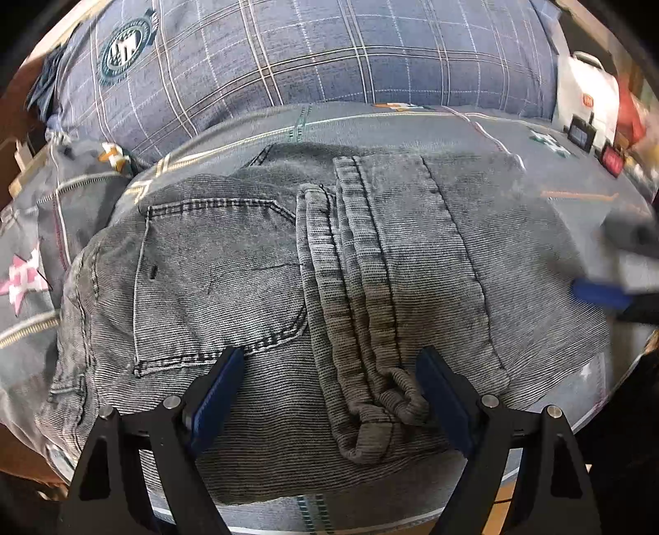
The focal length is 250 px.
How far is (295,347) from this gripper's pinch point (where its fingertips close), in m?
0.032

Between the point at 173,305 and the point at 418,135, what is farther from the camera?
the point at 418,135

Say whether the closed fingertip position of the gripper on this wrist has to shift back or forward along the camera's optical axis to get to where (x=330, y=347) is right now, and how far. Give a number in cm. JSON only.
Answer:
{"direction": "back", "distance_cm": 3.0}

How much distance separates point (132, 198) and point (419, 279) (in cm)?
36.5

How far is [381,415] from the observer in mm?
83

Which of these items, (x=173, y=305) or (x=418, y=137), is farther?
(x=418, y=137)

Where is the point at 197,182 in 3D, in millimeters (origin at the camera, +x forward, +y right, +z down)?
(134, -80, -61)

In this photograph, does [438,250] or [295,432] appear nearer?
[295,432]

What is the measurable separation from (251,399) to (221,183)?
120 millimetres

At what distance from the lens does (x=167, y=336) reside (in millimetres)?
102

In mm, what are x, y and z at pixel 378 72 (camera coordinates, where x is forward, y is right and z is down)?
(300, 83, -338)

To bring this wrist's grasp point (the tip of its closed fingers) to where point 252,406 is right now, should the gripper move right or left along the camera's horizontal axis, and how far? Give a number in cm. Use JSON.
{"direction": "left", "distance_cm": 3.0}

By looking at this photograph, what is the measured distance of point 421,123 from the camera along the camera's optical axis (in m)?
0.231

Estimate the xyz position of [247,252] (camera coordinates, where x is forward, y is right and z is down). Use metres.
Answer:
(0.124, -0.041, -0.014)

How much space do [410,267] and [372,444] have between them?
7.4cm

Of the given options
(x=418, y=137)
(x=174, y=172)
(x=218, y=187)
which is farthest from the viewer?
(x=174, y=172)

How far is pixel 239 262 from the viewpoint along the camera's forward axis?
122mm

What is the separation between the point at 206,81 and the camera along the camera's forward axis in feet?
0.867

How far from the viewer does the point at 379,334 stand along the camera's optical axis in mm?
99

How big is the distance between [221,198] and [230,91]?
29.7 centimetres

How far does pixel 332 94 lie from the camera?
32.5cm

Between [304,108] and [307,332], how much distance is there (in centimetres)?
34.8

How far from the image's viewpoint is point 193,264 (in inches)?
4.79

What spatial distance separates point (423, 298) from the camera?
0.102 metres

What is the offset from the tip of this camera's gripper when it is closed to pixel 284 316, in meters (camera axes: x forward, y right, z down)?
(-0.023, -0.018, -0.020)

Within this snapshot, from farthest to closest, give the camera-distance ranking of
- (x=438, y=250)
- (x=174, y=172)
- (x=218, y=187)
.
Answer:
(x=174, y=172)
(x=218, y=187)
(x=438, y=250)

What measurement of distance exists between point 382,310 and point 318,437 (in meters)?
0.058
